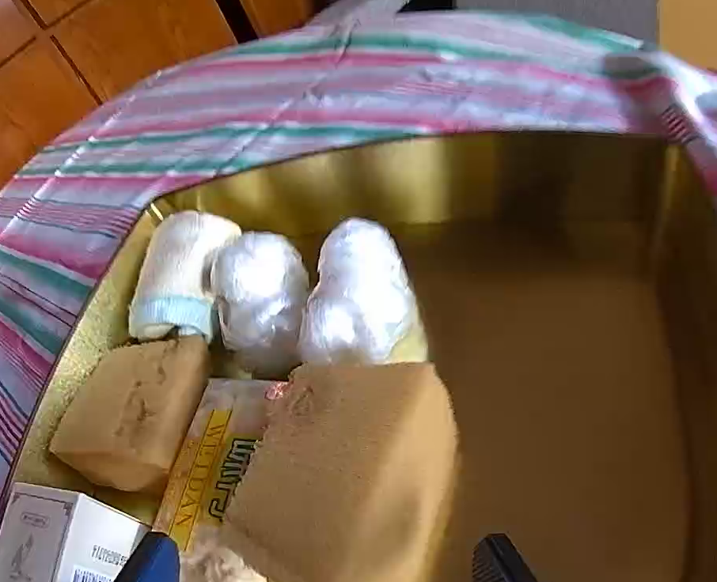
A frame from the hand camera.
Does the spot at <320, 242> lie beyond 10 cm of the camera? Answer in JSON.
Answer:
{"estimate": true}
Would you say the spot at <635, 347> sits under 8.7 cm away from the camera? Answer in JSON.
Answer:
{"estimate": false}
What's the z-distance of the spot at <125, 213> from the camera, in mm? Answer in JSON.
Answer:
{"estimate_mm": 365}
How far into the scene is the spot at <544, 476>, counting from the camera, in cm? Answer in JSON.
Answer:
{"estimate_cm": 15.3}
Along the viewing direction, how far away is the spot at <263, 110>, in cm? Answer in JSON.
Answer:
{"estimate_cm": 40.1}
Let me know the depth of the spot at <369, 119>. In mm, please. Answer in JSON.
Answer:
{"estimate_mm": 335}
